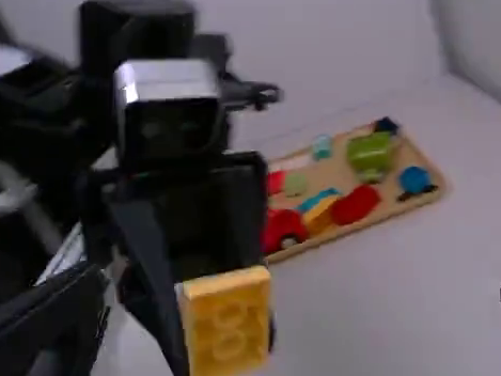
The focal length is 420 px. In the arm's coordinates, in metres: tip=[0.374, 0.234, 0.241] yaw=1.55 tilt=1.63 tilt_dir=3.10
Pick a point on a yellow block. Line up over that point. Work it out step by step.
Yellow block: pixel (224, 306)
Where the gripper would land: below the picture
Gap right in the picture: about -0.044 m
Gap up in the picture: about 0.042 m
Picture right, in the arm's axes = (cos(yaw), sin(yaw)) = (cos(1.55), sin(1.55)) = (0.021, 1.000)
Picture up, in the arm's axes = (-sin(yaw), cos(yaw)) = (-1.000, 0.021)
Move = gap right * picture right + gap up * picture up = -0.044 * (0.021, 1.000) + 0.042 * (-1.000, 0.021) = (-0.043, -0.043) m
New position = tip + move = (0.374, 0.234) + (-0.043, -0.043) = (0.331, 0.191) m
Distance to move = sqrt((-0.043)^2 + (-0.043)^2) = 0.061 m
Already lined up (within 0.02 m)? 0.061 >= 0.02, so no
